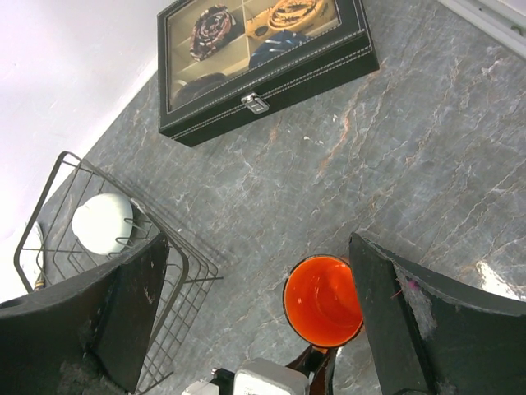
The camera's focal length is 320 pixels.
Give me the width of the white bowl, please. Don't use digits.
One hundred three millimetres
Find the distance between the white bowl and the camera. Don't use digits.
Five hundred fifty-three millimetres
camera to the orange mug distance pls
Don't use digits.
Three hundred ninety-three millimetres
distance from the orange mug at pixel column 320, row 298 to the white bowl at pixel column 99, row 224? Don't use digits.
Three hundred ninety-five millimetres
